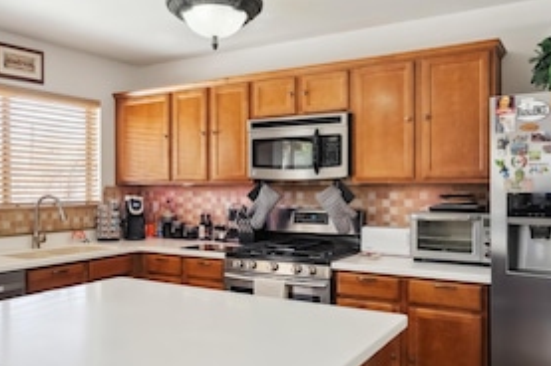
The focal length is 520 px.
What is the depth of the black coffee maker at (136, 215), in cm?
466.4
